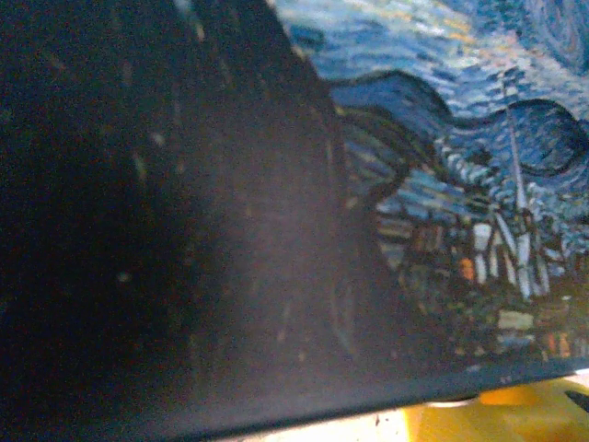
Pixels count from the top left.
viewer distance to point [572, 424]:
5.5 centimetres
